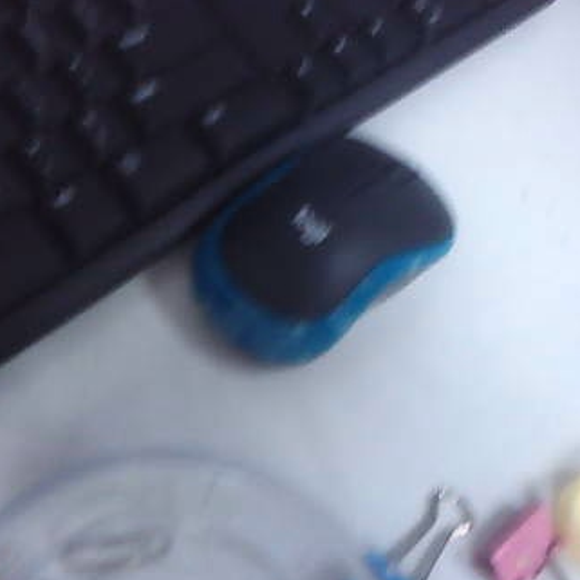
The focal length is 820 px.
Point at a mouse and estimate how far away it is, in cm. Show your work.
Pixel: (342, 223)
Opposite edges: (261, 180), (365, 309)
Span in the image = sqrt((365 - 261)**2 + (309 - 180)**2) = 166 px
Actual span ~ 5.4 cm
Depth = focal length * actual span / span in the image = 820 * 5.4 / 166 = 26.7 cm
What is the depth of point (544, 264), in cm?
30.2
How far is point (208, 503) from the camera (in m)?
0.236
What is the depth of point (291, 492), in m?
0.242
